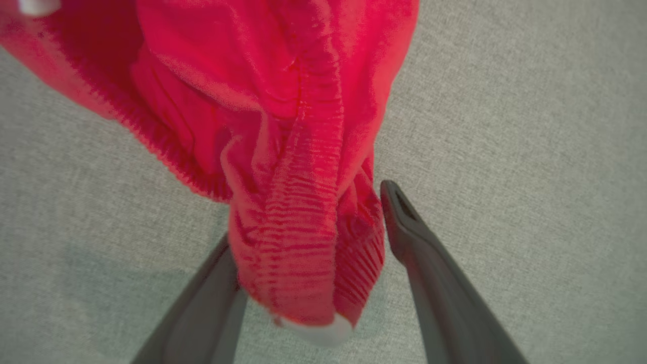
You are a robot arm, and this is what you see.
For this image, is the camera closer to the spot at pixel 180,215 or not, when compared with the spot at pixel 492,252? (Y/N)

Y

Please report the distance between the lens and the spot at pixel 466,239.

The camera sees the spot at pixel 466,239 at a depth of 138 millimetres.

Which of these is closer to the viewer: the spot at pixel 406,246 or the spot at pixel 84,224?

Of the two, the spot at pixel 406,246 and the spot at pixel 84,224, the one nearest the camera is the spot at pixel 406,246.

